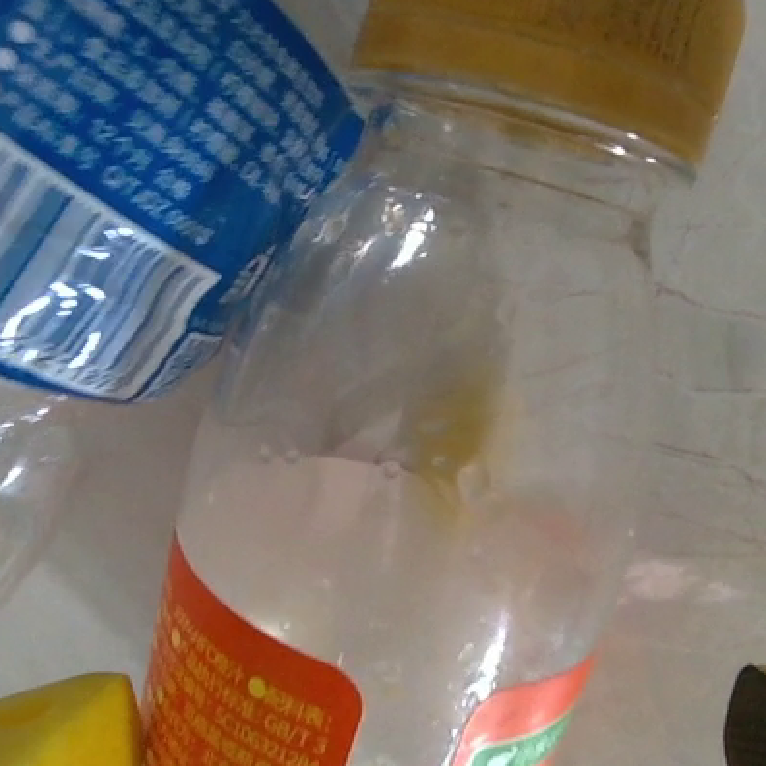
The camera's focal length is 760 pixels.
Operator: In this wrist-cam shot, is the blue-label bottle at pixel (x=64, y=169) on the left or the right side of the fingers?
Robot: I'd say left.
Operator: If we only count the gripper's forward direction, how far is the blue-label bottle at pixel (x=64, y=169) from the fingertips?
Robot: It's 0.2 in.
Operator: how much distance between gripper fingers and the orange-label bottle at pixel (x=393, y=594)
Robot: About 0.8 in from the orange-label bottle at pixel (x=393, y=594).
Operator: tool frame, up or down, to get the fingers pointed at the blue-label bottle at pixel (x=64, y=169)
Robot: In the end effector's frame, pointing straight at the blue-label bottle at pixel (x=64, y=169) requires the gripper to move up.
